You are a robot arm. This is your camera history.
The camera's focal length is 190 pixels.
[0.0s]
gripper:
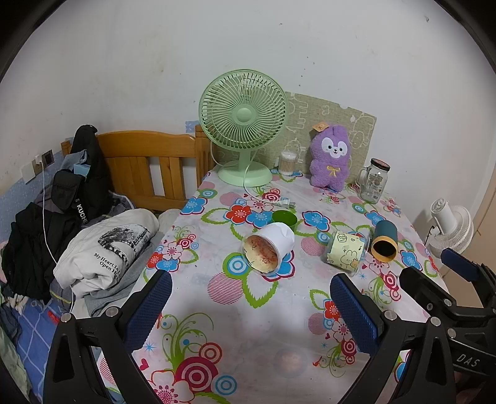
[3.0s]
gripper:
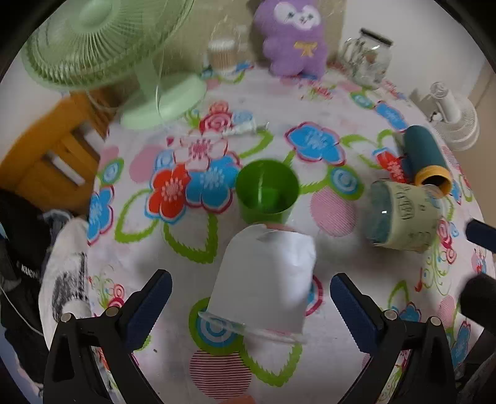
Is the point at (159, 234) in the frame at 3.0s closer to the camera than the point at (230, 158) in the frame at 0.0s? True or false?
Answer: True
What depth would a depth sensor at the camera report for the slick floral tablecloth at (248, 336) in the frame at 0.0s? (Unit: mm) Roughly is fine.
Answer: 226 mm
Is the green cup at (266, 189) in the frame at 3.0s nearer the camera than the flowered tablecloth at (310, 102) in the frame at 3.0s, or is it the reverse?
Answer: The green cup
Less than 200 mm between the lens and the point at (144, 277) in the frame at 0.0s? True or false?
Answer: False
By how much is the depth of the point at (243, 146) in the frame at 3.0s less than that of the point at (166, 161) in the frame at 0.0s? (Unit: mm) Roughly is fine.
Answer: 458 mm
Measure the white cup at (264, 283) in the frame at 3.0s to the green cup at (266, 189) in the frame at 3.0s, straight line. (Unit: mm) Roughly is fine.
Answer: 105 mm
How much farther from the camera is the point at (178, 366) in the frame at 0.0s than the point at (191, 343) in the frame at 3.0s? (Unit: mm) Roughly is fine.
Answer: 34 mm
